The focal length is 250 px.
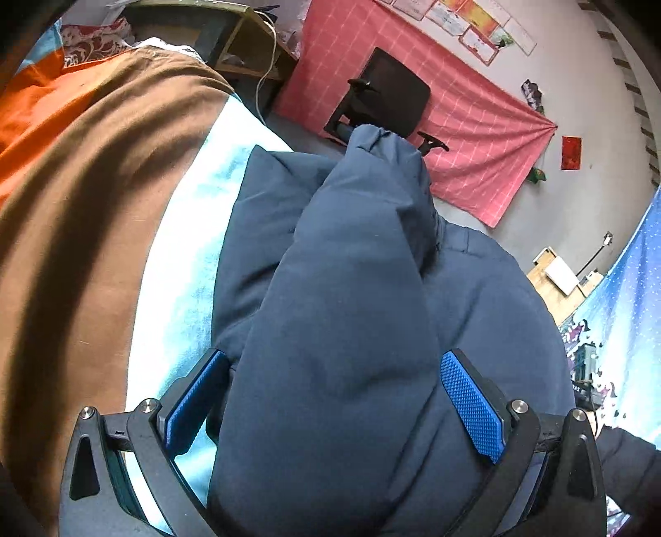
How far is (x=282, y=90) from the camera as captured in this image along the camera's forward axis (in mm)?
1078

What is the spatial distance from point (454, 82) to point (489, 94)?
0.895 feet

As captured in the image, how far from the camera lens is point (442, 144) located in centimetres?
107.2

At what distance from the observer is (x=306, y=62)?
982 mm

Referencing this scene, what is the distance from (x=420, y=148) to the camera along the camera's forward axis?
118.9 centimetres

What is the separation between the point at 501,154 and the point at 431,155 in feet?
1.896

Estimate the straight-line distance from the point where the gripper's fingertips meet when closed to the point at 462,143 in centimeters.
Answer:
174.7

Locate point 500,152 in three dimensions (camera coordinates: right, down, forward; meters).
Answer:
(1.185, -0.901, 1.342)

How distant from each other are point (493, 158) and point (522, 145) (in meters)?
0.308

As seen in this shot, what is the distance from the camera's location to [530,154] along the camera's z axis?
1.303 metres

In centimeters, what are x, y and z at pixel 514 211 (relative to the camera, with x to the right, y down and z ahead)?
(148.9, -55.2, 163.5)

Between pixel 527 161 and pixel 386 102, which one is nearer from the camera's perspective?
pixel 386 102

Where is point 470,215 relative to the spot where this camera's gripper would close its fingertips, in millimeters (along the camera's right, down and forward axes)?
(1070, -527, 1597)

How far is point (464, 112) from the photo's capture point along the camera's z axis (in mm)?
1185

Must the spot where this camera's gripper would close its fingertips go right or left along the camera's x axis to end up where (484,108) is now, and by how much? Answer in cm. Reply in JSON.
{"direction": "right", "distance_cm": 97.9}

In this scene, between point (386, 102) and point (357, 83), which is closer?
point (357, 83)

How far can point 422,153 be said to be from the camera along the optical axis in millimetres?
1190

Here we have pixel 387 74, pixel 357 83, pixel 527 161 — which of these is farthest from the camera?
pixel 527 161

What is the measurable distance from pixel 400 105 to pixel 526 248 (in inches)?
68.06

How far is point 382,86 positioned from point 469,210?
3.774 ft

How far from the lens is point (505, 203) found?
1.561m

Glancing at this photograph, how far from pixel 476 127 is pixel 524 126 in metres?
0.442

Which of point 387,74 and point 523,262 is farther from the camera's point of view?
point 523,262

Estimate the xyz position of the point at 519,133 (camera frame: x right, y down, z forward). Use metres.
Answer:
(1.326, -1.041, 1.210)

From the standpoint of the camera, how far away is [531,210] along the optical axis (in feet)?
5.254

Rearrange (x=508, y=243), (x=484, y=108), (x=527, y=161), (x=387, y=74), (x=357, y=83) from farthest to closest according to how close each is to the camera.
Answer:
(x=508, y=243) → (x=527, y=161) → (x=484, y=108) → (x=387, y=74) → (x=357, y=83)
